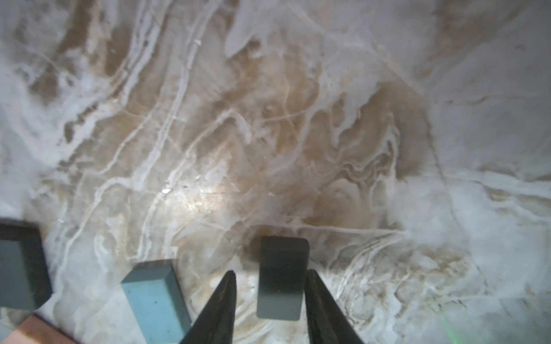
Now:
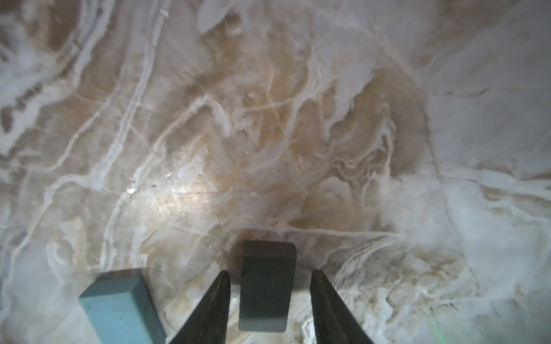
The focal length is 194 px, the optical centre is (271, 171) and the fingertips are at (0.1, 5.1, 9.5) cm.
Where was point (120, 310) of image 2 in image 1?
[155, 295]
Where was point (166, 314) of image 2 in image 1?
[192, 301]
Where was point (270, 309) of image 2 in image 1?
[285, 298]
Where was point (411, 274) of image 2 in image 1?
[419, 270]
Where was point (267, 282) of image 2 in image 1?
[282, 273]
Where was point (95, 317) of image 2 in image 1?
[133, 300]
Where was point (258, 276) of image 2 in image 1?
[274, 268]
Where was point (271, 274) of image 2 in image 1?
[285, 267]
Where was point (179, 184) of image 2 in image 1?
[206, 185]
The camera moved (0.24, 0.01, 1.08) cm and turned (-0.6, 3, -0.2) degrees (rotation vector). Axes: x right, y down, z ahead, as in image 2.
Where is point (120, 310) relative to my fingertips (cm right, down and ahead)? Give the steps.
Same point in image 1: (155, 295)
Lens distortion: small
Without the rotation = (155, 295) rotated by (0.6, -3, 0.2) degrees = (141, 296)
Parallax in x = 141 - 120 = 21 px
Pixels from centre = 141 - 271 = -130 px
Depth = (focal length * move right - pixels from centre * move ahead) / parallax = (194 * 0.24 - (-130) * 1.08) / 21 = (46.56 - (-140.4)) / 21 = 186.96 / 21 = 8.9 cm
Right of the camera ≈ -6.9 cm
Down from the camera ≈ 6.0 cm
Offset = (right, down, depth) - fingertips = (-6.9, 6.0, 8.9) - (0.1, 5.1, 9.5) = (-7.0, 0.9, -0.6) cm
Between the fingers? no
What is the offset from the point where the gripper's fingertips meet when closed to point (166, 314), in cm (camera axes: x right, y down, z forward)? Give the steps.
Same point in image 1: (192, 301)
Lens distortion: small
Without the rotation = (192, 301) rotated by (0.6, -3, 0.2) degrees = (180, 301)
Parallax in x = 180 - 166 = 14 px
Pixels from centre = 180 - 271 = -91 px
Depth = (focal length * move right - pixels from centre * move ahead) / parallax = (194 * 0.24 - (-91) * 1.08) / 14 = (46.56 - (-98.28)) / 14 = 144.84 / 14 = 10.3 cm
Right of the camera ≈ -5.6 cm
Down from the camera ≈ 7.1 cm
Offset = (right, down, depth) - fingertips = (-5.6, 7.1, 10.3) - (0.1, 5.1, 9.5) = (-5.7, 2.0, 0.8) cm
Between the fingers? no
